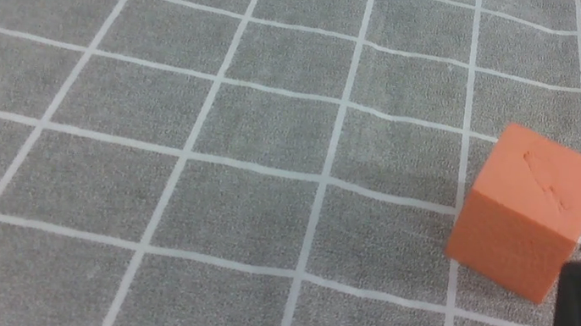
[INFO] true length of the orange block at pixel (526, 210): 4.8 cm.
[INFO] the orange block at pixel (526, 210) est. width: 3.4 cm.
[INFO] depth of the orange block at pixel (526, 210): 22.5 cm.
